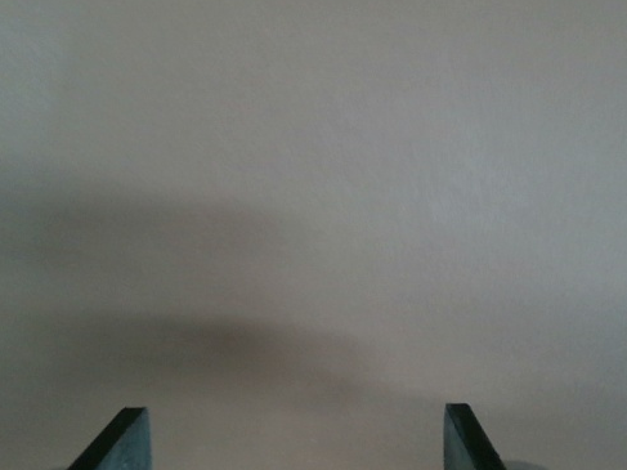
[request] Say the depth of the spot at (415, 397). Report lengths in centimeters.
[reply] Approximately 26.7 centimeters
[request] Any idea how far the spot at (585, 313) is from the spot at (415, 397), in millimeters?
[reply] Approximately 105 millimeters
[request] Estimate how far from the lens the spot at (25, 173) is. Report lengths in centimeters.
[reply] Approximately 23.8 centimeters
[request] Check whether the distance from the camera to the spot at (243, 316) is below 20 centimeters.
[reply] No
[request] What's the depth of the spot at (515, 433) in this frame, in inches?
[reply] Approximately 10.8 inches
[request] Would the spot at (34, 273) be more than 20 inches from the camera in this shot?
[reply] No
